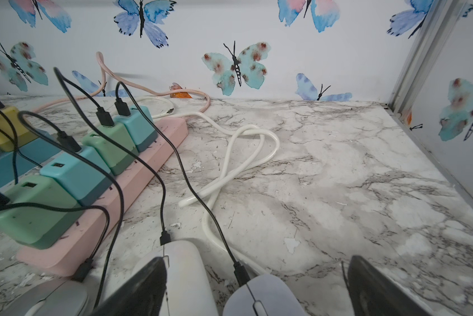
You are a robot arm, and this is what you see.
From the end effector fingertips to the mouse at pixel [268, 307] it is 56 mm.
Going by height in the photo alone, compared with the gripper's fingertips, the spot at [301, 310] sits lower.
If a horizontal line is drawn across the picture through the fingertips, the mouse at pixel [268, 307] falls below it.
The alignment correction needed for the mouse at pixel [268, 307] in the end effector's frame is 11 mm to the right and 53 mm down.
